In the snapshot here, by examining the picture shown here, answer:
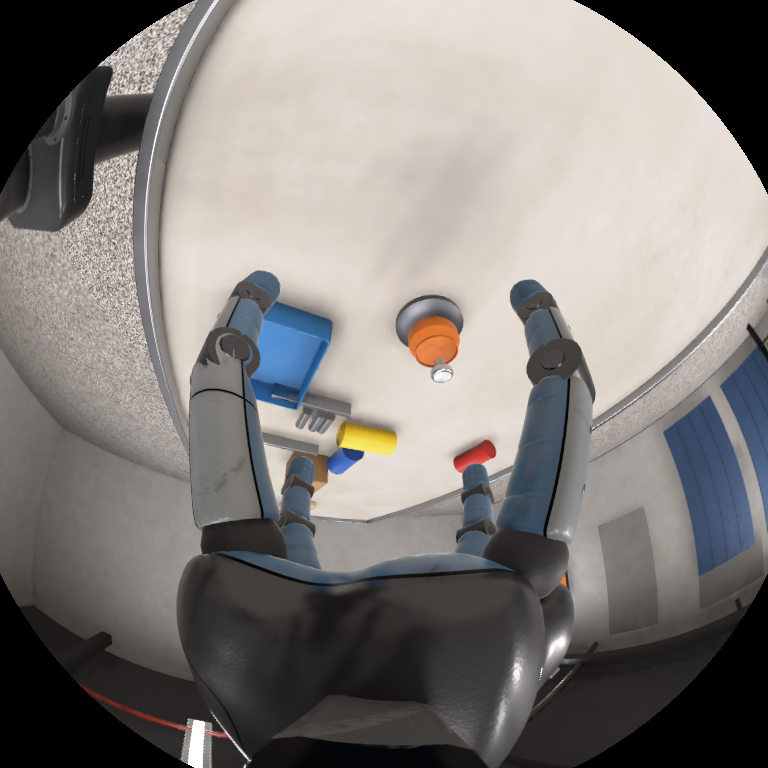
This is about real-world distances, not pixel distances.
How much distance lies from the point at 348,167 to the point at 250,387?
0.845 ft

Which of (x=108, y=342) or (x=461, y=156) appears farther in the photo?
(x=108, y=342)

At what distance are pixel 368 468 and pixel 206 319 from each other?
2.261 feet

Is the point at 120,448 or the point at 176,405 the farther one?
the point at 120,448

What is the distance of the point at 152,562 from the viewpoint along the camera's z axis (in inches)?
115.53

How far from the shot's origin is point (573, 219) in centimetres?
22.2

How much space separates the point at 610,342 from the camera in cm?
39.8

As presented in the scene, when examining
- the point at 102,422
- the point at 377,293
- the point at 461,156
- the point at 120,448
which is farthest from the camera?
the point at 120,448

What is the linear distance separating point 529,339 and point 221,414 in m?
0.09

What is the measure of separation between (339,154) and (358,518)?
209.8 cm

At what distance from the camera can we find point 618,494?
143.57 inches

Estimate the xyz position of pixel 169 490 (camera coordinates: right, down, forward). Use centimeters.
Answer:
(-489.8, 243.2, 409.9)

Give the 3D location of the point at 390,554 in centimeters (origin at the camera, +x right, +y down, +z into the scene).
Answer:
(17.6, 461.9, 594.5)

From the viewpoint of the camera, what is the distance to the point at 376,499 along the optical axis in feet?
4.14

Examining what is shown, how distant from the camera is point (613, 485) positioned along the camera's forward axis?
383.9 centimetres

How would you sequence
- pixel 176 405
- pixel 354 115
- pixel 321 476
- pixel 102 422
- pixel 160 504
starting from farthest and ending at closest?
pixel 160 504
pixel 102 422
pixel 321 476
pixel 176 405
pixel 354 115

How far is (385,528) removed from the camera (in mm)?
6362

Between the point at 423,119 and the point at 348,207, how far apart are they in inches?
5.02

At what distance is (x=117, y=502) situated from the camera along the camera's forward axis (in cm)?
310.8

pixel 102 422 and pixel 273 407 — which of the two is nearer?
pixel 273 407

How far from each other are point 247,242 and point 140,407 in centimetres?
312.9

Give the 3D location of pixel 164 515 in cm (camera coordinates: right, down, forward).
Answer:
(-487.5, 292.0, 372.1)

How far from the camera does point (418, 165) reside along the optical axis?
7.68 inches
